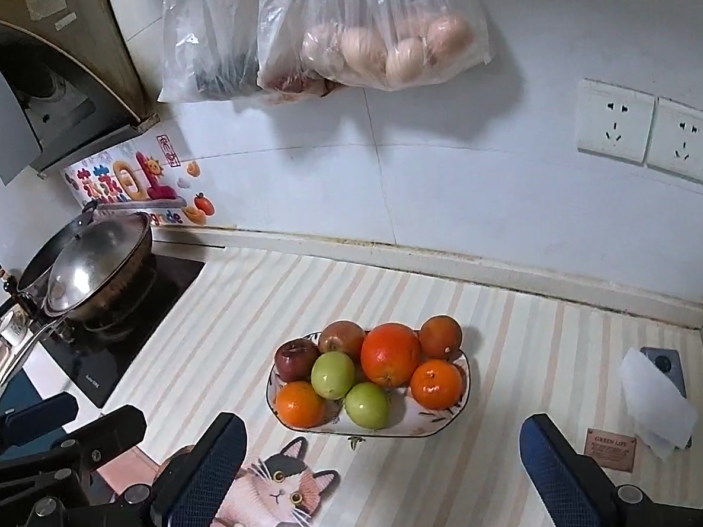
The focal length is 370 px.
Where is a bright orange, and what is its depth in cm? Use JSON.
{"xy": [392, 348], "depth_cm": 43.6}
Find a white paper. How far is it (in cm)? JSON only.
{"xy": [665, 417], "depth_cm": 34.5}
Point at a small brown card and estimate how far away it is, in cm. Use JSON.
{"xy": [613, 450], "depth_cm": 36.7}
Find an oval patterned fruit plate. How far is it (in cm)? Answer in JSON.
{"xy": [412, 420], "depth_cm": 44.2}
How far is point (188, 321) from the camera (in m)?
0.644
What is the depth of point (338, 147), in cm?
48.5
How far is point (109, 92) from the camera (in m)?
0.387
